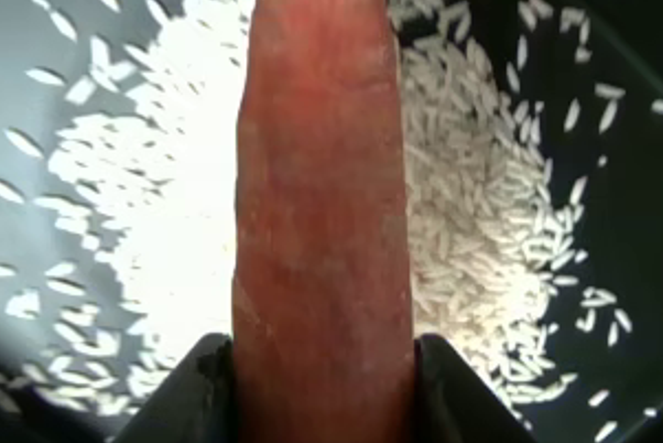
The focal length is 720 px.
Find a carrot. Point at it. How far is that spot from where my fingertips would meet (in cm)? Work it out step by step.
Where the fingertips would meet: at (307, 374), depth ~ 9.5 cm
Carrot: at (324, 353), depth ~ 7.8 cm
Forward = object depth - fingertip depth = 7.8 - 9.5 = -1.7 cm
Right of the fingertips ~ 0.2 cm
Down from the fingertips ~ -0.8 cm
Distance = sqrt(forward**2 + right**2 + down**2) = sqrt((-1.7)**2 + 0.2**2 + (-0.8)**2) = 1.9 cm
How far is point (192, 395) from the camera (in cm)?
7.6
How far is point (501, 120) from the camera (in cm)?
16.0
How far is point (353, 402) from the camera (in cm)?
7.8
